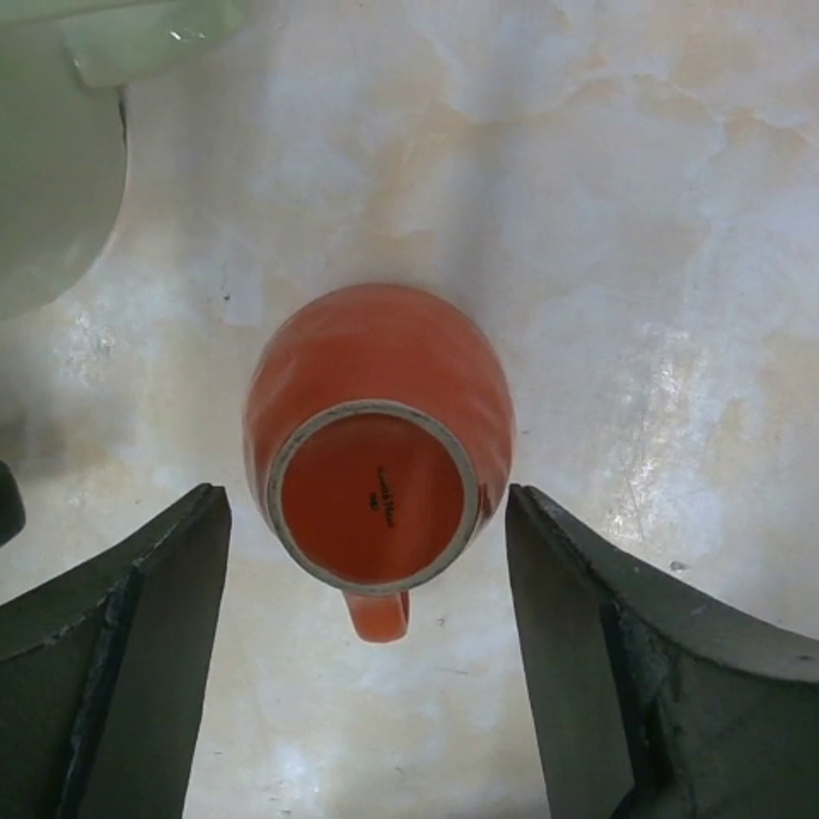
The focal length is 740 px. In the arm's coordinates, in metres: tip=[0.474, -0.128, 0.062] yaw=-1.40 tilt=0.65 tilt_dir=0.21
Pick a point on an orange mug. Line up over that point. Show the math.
Orange mug: at (381, 408)
Where the gripper would land: (365, 505)
Error right in the image ≈ 0.003 m
Error up in the image ≈ 0.025 m
Image right, in the arm's axes = (cos(yaw), sin(yaw)) = (cos(-1.40), sin(-1.40)) = (0.170, -0.985)
Image up, in the arm's axes = (-sin(yaw), cos(yaw)) = (0.985, 0.170)
Move = error right × image right + error up × image up = 0.003 × (0.170, -0.985) + 0.025 × (0.985, 0.170) = (0.025, 0.001) m
Target = tip + move = (0.474, -0.128) + (0.025, 0.001) = (0.499, -0.127) m
Distance to move = √(0.025² + 0.001²) = 0.025 m
Lined up before moving (within 0.02 m)? 0.025 ≥ 0.02, so no
